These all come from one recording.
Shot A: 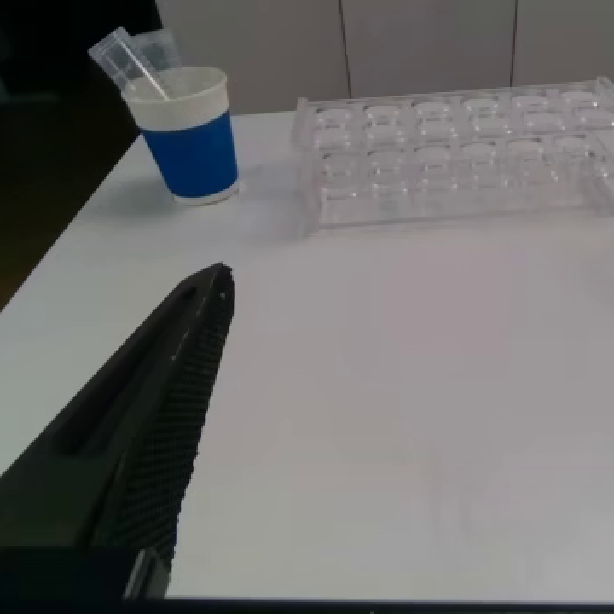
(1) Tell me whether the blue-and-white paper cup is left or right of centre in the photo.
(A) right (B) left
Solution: B
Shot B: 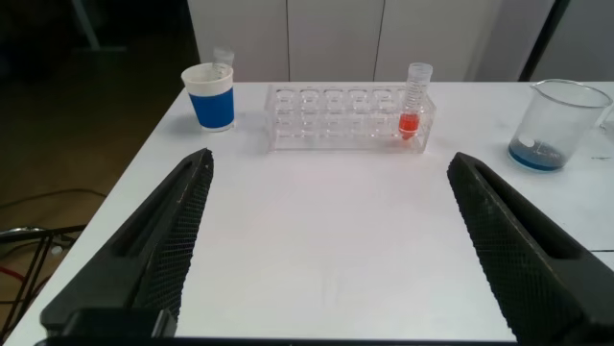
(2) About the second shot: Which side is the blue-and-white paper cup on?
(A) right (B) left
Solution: B
